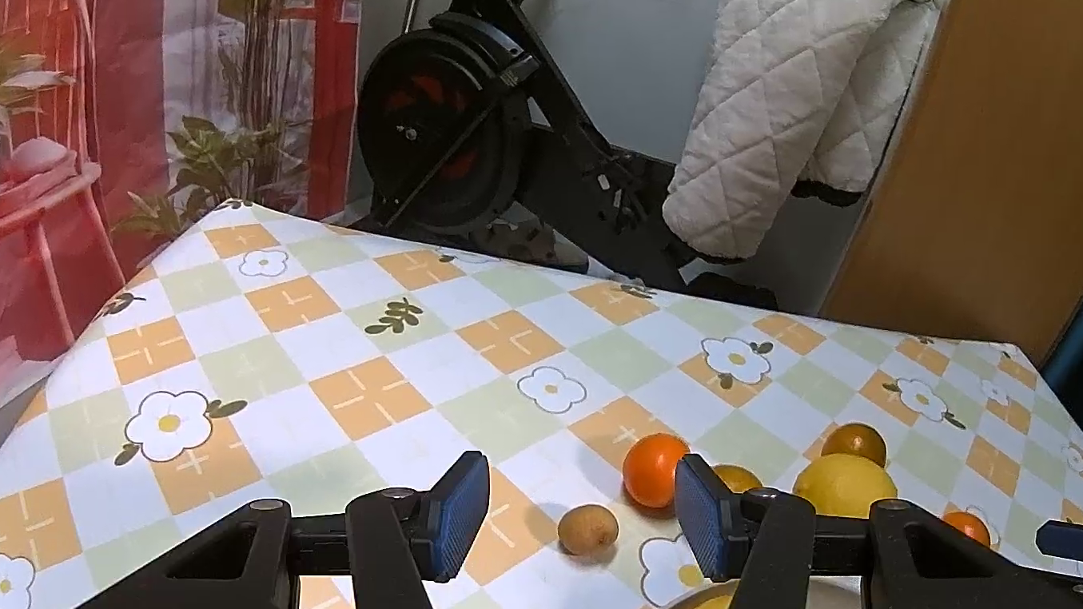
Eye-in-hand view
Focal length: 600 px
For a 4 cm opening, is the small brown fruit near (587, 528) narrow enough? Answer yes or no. Yes.
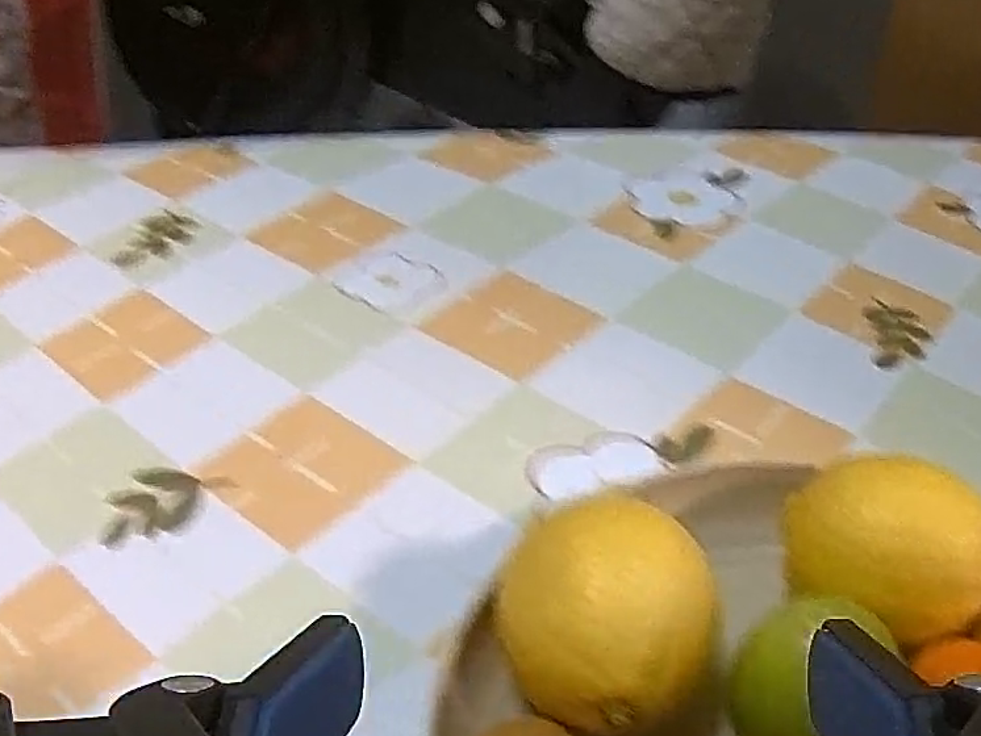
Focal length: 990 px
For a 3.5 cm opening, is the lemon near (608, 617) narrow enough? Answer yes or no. No.
